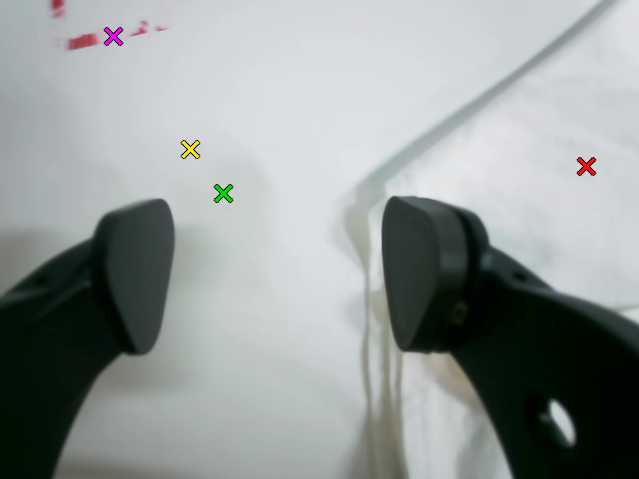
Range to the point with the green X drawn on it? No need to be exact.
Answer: 21 centimetres
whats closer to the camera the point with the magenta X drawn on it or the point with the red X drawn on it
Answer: The point with the red X drawn on it
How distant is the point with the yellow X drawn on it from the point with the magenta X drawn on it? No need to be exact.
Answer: 10 centimetres
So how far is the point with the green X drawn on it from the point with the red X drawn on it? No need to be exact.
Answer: 19 centimetres
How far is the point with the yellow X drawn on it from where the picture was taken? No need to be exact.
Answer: 21 centimetres
